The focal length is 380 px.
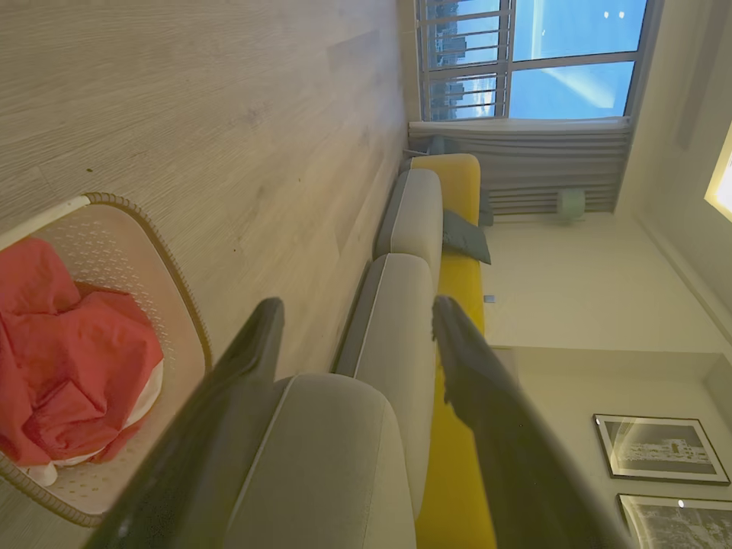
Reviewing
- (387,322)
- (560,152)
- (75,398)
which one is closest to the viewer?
(75,398)

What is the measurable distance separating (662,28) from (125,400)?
14.875 ft

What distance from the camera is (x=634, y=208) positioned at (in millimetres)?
4012

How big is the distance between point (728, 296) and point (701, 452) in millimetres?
1272

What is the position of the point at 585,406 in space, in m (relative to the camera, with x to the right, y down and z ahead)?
(1.606, 0.968, 2.730)

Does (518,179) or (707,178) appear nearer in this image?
(707,178)

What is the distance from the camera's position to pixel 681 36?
121.08 inches

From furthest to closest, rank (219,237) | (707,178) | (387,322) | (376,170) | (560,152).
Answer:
(560,152)
(707,178)
(376,170)
(387,322)
(219,237)

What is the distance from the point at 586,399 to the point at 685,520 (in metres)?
0.863

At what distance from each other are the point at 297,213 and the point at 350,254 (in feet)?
2.031

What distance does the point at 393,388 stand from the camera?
4.432 feet

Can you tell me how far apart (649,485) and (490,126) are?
325.6cm

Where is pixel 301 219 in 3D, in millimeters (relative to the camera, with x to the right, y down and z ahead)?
(-214, -182, 1220)

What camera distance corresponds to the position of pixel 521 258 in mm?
3595

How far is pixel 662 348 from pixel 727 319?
2.215 feet

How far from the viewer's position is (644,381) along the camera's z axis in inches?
110.92

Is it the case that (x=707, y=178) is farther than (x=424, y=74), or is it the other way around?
(x=424, y=74)

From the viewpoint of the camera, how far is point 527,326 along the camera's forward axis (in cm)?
288.5

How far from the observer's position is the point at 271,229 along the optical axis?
101.8 cm

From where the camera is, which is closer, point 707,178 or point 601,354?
point 601,354

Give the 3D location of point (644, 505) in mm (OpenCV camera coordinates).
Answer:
(1685, 1405, 2208)

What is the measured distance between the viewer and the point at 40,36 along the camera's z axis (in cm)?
42.5

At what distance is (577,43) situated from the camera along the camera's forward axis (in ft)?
11.738
